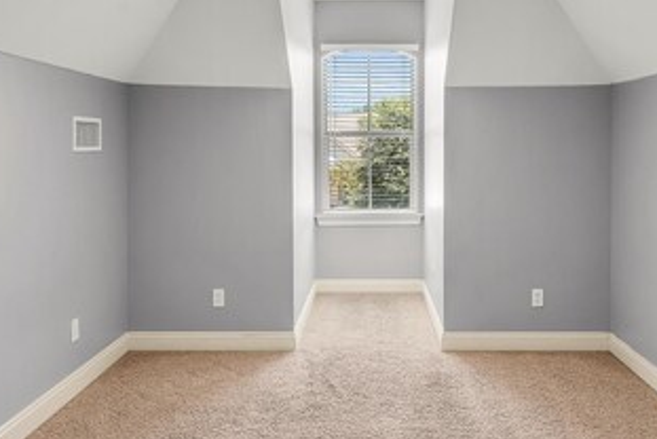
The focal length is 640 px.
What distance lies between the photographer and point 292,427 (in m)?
3.11

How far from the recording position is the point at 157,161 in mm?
4134

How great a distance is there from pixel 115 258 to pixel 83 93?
105 centimetres

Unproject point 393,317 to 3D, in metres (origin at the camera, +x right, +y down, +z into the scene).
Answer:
(0.51, 0.73, 4.92)

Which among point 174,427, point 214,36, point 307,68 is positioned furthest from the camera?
point 307,68

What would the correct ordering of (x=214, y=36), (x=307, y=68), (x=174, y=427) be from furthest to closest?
(x=307, y=68)
(x=214, y=36)
(x=174, y=427)

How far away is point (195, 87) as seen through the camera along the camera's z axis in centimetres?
407

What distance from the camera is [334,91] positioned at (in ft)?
18.4

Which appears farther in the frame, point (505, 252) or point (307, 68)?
point (307, 68)

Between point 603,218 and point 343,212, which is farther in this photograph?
point 343,212

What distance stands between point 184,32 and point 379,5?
2.24 meters

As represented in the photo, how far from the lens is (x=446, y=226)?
4.04m

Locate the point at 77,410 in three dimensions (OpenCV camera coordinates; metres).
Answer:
(-1.23, 0.93, 3.37)

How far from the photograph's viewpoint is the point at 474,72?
377 centimetres

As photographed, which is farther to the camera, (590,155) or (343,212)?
(343,212)

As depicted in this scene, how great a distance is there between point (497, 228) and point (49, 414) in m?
2.66

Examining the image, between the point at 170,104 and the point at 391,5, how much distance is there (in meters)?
2.32

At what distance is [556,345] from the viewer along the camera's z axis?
4062 mm

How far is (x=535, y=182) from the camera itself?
3960mm

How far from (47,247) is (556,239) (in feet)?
9.52

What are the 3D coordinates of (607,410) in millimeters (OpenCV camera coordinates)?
(1386, 936, 3170)

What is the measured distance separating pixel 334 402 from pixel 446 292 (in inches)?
43.6

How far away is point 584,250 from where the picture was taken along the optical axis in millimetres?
3989
